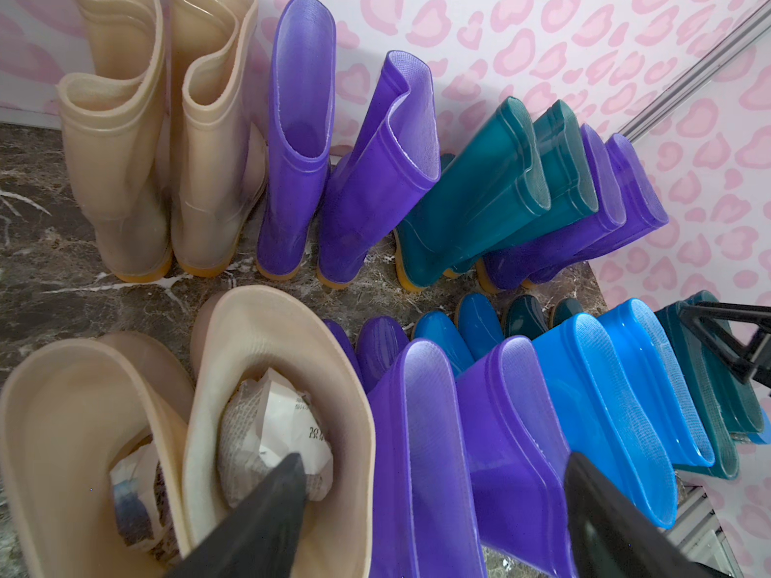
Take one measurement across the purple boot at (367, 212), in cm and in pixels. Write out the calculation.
Real span ≈ 28.4 cm
Edge pixels: (333, 288), (431, 76)
Span in pixels = √((431 − 333)² + (288 − 76)²) = 234 px
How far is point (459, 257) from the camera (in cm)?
44.9
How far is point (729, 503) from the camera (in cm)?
68.3
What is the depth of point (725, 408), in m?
0.416
